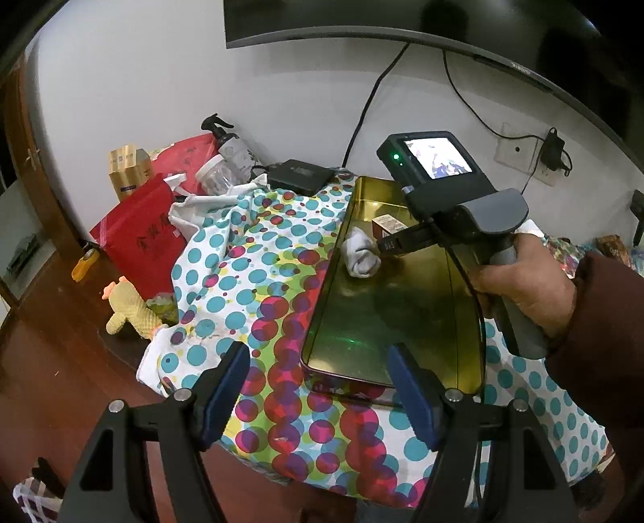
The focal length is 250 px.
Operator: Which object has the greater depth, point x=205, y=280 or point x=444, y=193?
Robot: point x=205, y=280
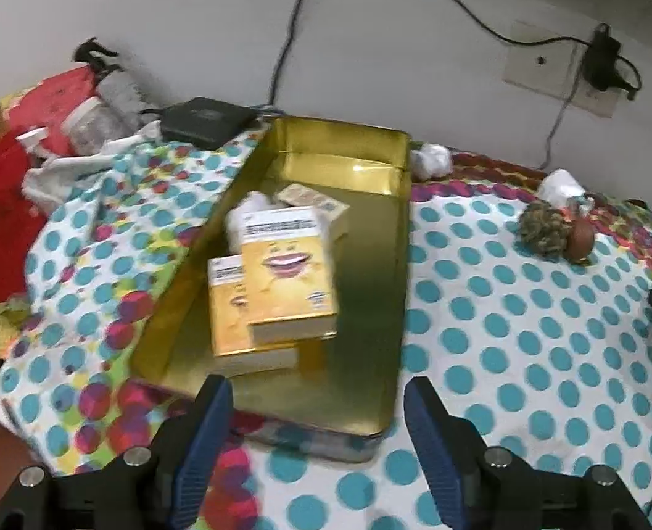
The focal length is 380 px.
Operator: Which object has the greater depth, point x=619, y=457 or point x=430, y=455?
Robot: point x=619, y=457
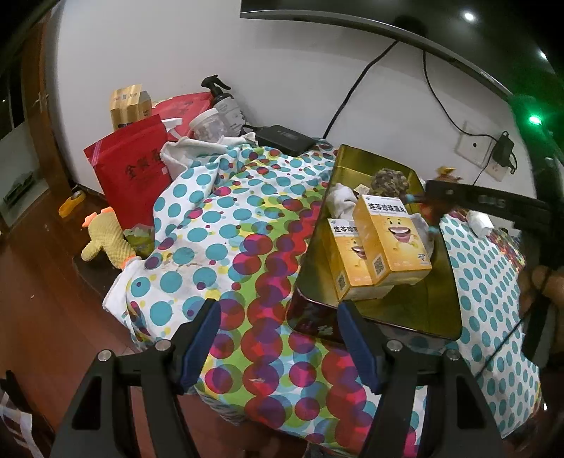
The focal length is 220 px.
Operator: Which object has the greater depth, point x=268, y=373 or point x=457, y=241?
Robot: point x=457, y=241
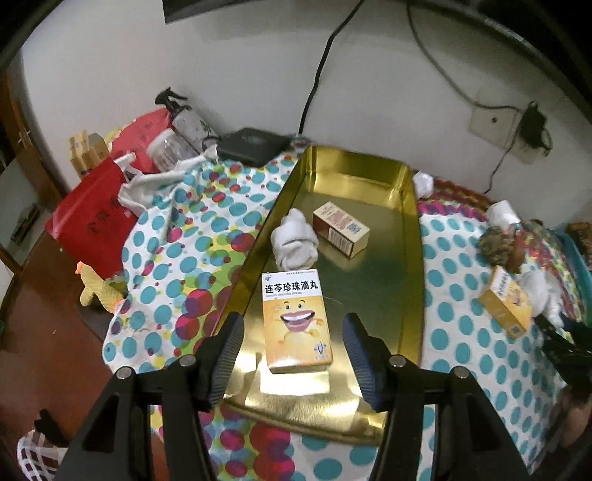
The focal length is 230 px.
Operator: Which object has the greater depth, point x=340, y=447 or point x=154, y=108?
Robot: point x=154, y=108
